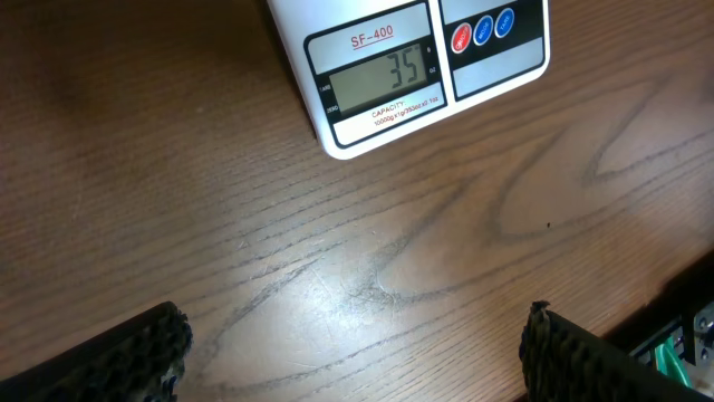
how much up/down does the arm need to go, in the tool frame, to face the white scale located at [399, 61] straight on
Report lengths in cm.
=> 5.5 centimetres up
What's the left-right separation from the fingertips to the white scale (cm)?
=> 2.1 centimetres right
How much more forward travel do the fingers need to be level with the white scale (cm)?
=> about 12.4 centimetres
